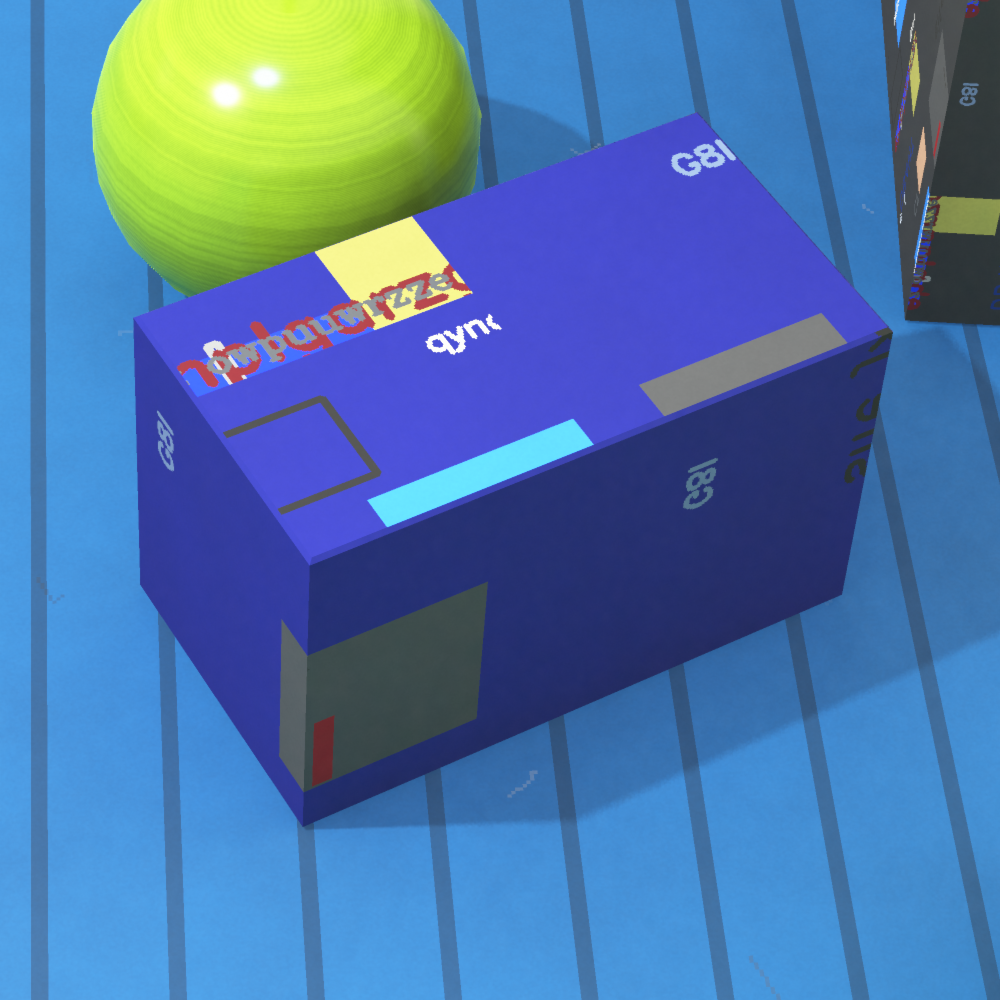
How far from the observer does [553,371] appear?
627 mm

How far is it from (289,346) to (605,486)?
0.059 m

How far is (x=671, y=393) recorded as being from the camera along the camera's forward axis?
625 millimetres

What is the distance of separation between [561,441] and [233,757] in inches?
3.61

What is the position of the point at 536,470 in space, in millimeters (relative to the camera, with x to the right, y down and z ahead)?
(6, -5, 612)

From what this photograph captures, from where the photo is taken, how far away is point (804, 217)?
76.2cm

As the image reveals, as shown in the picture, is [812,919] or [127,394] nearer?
[812,919]

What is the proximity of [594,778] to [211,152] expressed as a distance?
0.137m

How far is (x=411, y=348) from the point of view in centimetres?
62.9

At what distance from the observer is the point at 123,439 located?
2.328 ft

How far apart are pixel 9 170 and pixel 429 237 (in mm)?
144

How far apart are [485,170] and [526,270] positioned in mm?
126

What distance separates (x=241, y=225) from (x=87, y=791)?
11.2 cm

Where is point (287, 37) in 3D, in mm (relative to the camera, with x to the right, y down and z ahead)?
(-40, -87, 686)

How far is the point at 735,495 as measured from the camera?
0.649 metres

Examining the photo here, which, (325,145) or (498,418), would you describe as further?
(325,145)

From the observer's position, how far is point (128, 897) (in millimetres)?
638

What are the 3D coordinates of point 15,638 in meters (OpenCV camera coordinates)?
(-0.089, 0.026, 0.675)

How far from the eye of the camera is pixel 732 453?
63.9 centimetres

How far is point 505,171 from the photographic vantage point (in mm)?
766
